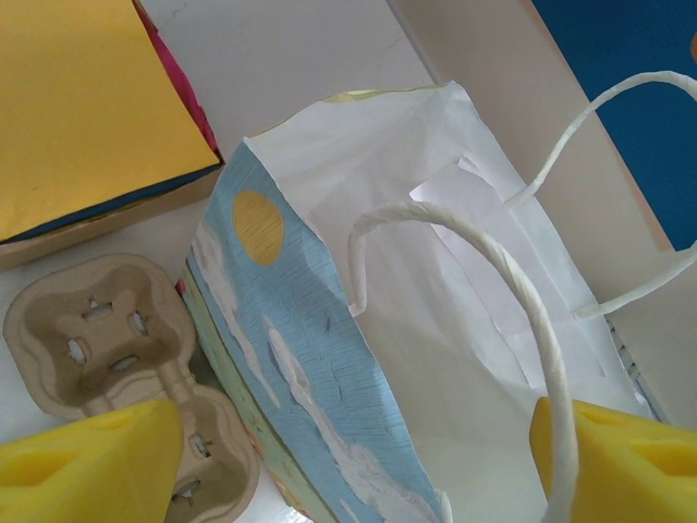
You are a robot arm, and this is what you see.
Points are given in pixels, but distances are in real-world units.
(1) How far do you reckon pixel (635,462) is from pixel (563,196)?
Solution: 60.4 cm
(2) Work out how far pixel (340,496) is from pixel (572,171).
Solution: 52.9 cm
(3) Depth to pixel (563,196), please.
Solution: 59.7 cm
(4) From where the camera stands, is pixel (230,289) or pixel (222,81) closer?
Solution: Pixel (230,289)
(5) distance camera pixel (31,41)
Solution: 32.2 cm
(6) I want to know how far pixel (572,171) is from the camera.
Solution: 57.3 cm
